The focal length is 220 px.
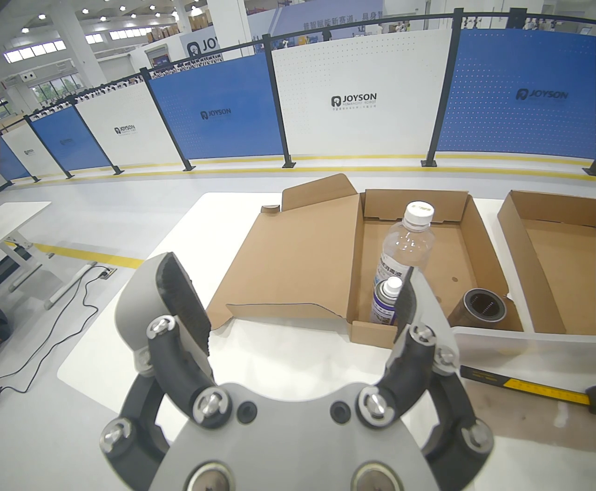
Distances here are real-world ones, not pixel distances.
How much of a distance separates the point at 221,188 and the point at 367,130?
62.77 inches

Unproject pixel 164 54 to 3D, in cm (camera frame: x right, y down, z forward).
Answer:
(-151.7, -236.4, 244.6)

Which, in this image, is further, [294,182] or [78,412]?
[294,182]

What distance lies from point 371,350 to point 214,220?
0.51 metres

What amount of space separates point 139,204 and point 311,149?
1992mm

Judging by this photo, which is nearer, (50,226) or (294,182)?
(294,182)

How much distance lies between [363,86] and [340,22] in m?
0.69

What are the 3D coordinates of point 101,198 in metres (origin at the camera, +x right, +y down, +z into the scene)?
(-2.471, -0.731, 2.753)

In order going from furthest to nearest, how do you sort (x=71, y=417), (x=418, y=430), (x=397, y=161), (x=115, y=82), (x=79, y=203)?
1. (x=79, y=203)
2. (x=115, y=82)
3. (x=397, y=161)
4. (x=71, y=417)
5. (x=418, y=430)

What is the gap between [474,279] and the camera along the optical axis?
1.241 feet

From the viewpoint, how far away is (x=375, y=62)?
1731 millimetres

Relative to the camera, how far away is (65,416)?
1.10m

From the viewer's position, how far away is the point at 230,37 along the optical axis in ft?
7.00

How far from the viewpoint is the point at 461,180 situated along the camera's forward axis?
1831mm

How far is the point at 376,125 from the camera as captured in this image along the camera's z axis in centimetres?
207.4

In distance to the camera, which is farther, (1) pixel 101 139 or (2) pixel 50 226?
(1) pixel 101 139

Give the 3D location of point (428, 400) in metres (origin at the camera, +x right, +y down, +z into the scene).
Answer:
(0.175, 0.188, 0.278)

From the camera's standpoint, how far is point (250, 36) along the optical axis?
2108mm

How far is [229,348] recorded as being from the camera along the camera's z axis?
37.0cm

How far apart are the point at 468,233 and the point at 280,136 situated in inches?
93.99

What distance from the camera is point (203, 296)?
450 mm

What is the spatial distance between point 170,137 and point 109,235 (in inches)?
59.24

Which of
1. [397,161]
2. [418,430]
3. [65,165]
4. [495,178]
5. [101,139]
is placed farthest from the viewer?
[65,165]
